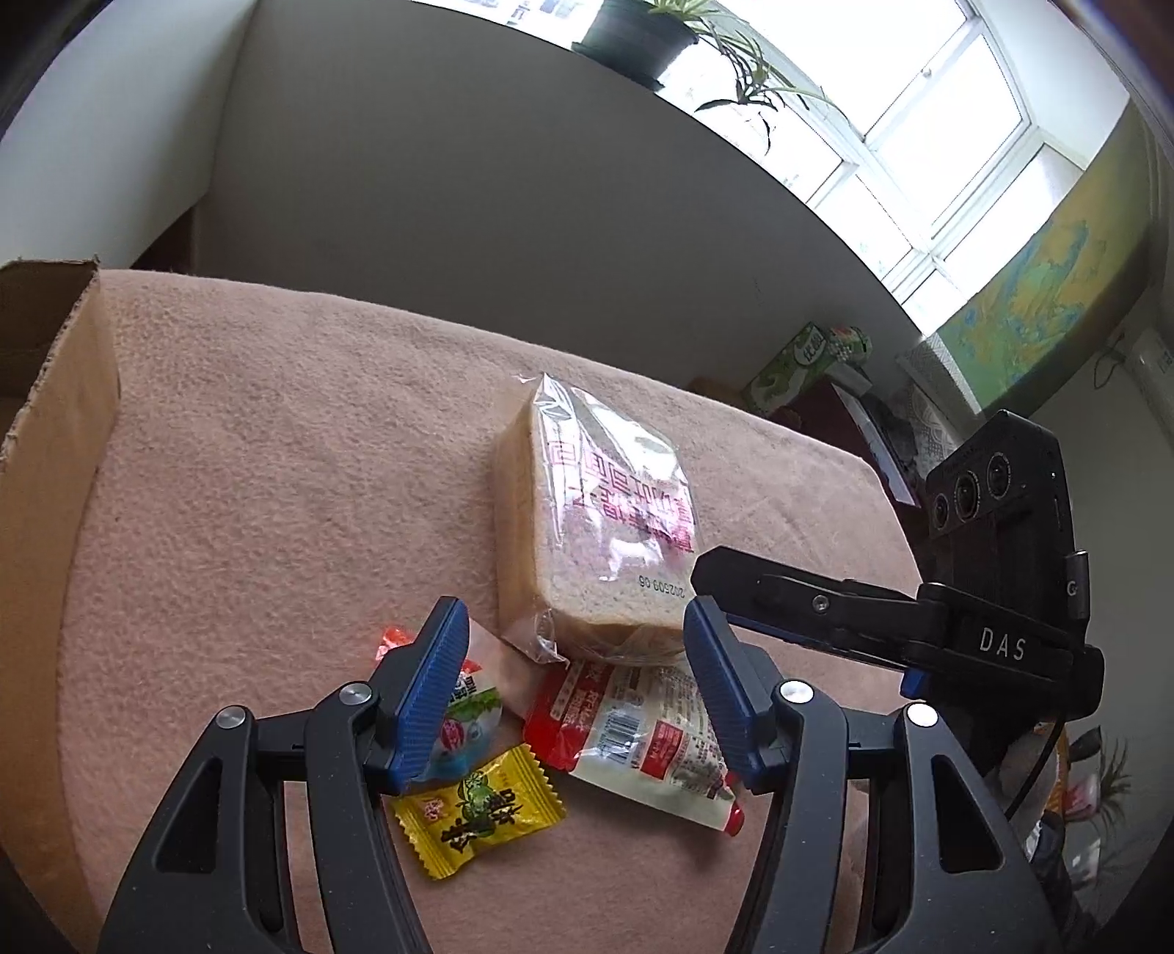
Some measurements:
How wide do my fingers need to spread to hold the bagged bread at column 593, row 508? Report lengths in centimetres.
8.2 centimetres
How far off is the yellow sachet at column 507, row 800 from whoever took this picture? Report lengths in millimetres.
108 millimetres
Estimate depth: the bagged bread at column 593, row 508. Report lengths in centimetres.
15.1 centimetres
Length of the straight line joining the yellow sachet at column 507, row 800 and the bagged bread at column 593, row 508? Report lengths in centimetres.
9.8 centimetres
